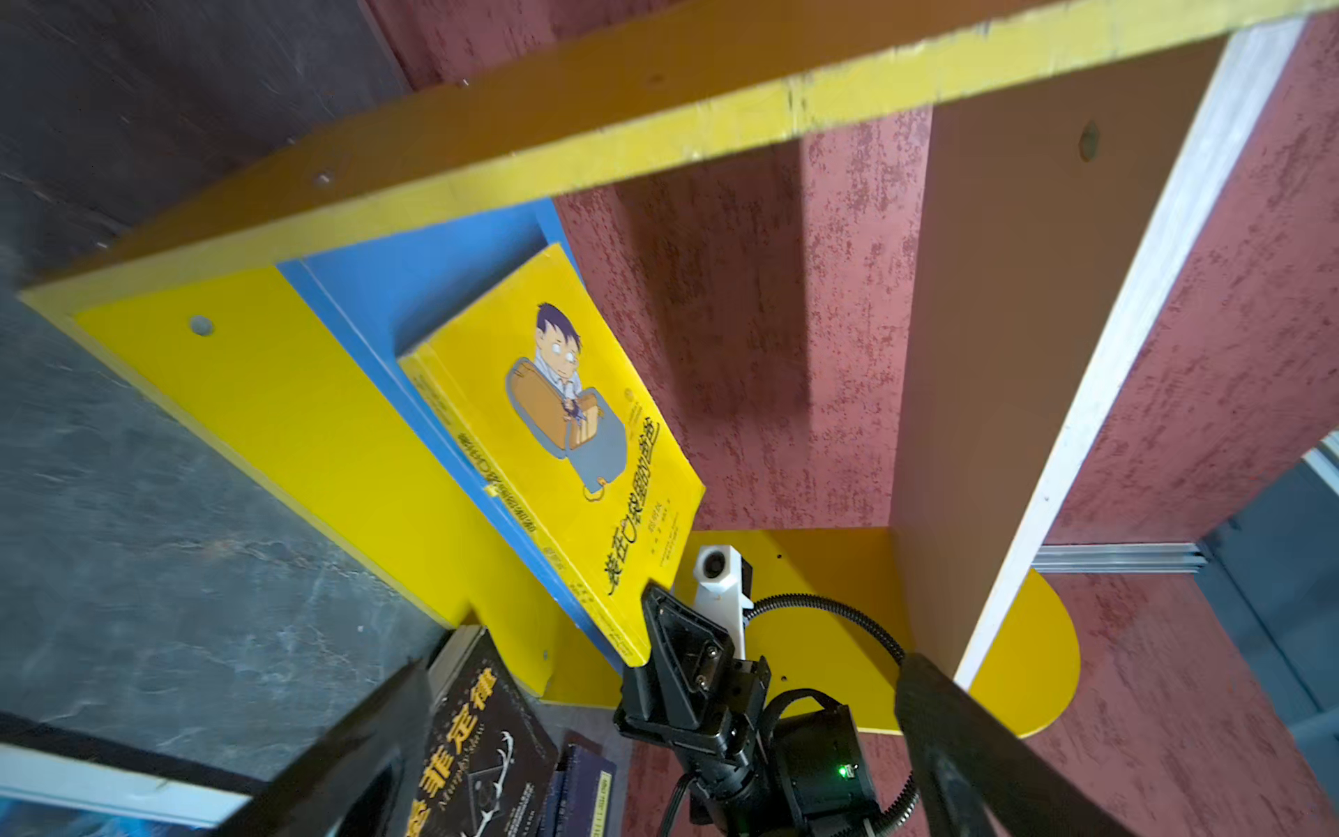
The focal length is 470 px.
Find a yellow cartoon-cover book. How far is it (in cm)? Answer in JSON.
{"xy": [532, 388], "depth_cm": 24.6}
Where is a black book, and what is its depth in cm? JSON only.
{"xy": [490, 757], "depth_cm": 41.1}
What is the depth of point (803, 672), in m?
0.485
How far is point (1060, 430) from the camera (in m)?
0.169
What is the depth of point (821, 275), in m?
0.510
